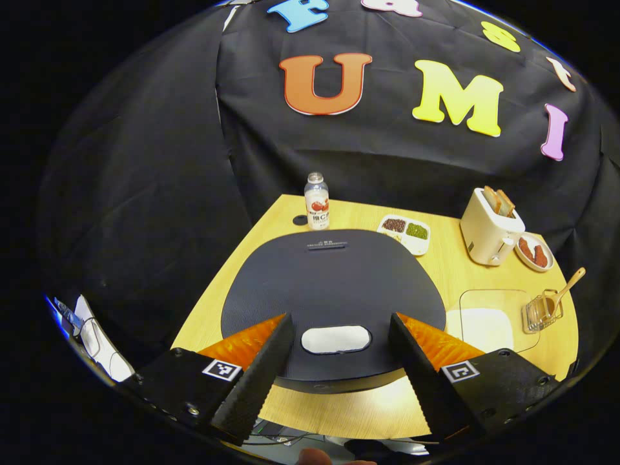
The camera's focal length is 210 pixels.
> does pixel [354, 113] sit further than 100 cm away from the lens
no
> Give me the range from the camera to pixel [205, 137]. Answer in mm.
667
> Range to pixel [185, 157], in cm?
63.3
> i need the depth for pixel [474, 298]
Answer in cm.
32.7
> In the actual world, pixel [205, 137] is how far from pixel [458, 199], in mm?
1026
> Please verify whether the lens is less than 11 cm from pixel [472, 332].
no
